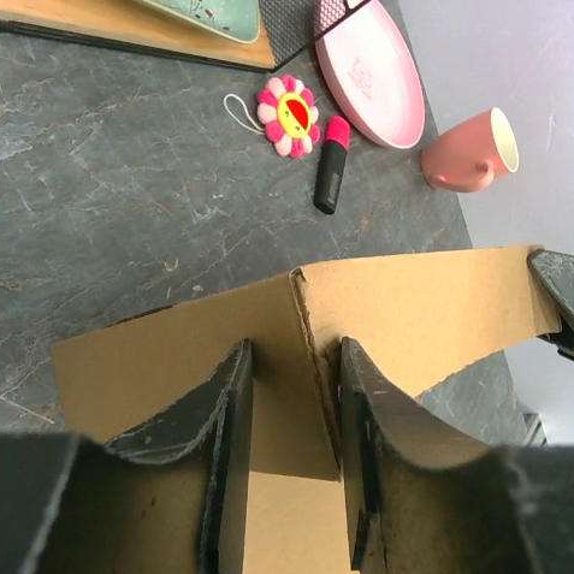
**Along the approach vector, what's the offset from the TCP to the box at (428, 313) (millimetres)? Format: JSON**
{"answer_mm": 32}

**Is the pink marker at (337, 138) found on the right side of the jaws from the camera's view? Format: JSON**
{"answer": true}

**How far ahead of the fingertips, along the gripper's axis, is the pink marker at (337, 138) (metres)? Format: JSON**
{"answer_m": 0.327}

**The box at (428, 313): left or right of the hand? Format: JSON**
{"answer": "right"}

